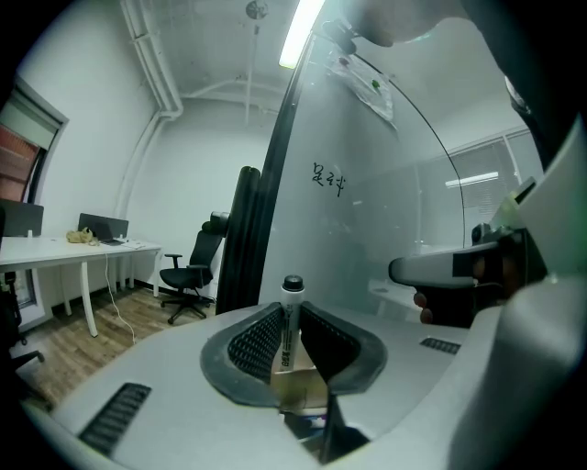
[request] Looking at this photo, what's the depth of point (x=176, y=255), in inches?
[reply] The camera is 59.5 inches from point (x=176, y=255).
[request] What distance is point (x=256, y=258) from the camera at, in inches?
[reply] The depth is 5.1 inches.
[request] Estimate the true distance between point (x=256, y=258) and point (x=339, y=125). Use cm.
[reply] Somewhere around 21.7 centimeters.
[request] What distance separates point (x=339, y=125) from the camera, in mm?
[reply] Maybe 168 millimeters.
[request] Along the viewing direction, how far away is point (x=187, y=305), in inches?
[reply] Roughly 57.9 inches.
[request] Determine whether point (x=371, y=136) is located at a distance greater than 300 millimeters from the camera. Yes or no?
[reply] no
